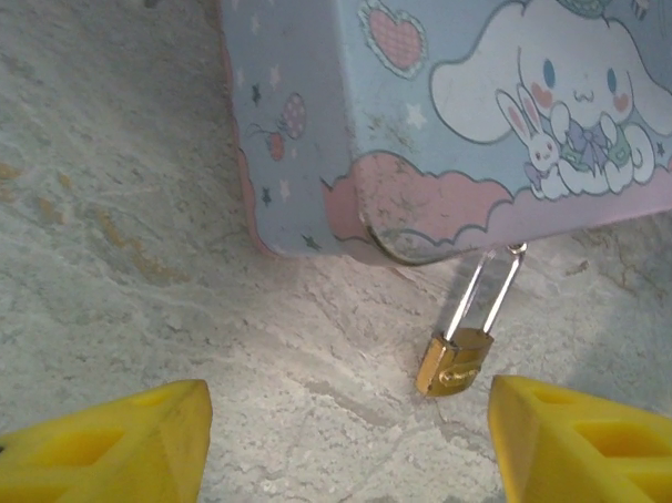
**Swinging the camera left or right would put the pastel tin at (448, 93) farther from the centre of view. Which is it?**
Left.

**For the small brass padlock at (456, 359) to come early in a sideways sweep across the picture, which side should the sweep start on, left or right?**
Right.

